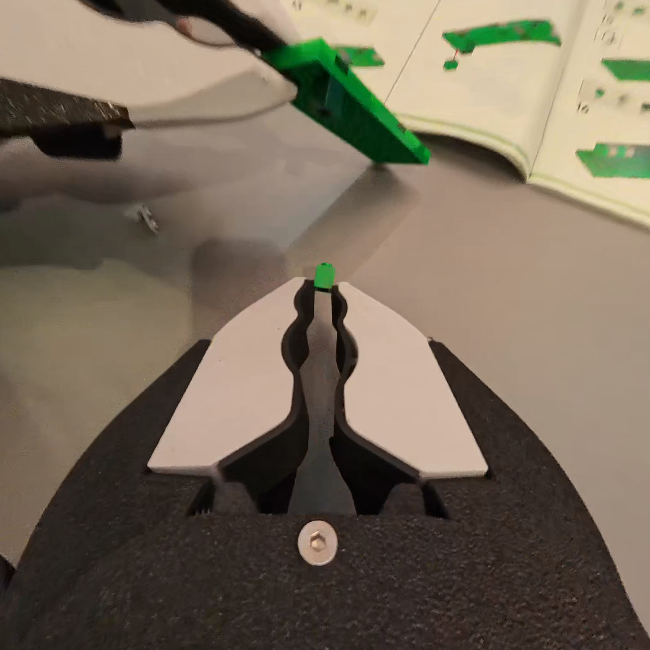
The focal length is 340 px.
estimated depth of pixel (222, 223): 18 centimetres.
camera-to-pixel (634, 449) distance: 16 centimetres.
closer to camera (pixel (220, 185) vs pixel (345, 446)): Pixel (345, 446).
dist pixel (19, 462) to pixel (345, 446): 17 centimetres.
depth offset pixel (646, 212) relative to pixel (19, 462): 4 centimetres.
pixel (240, 539) ↔ pixel (222, 223) distance: 16 centimetres.
sensor-to-pixel (240, 539) distance: 5 centimetres.
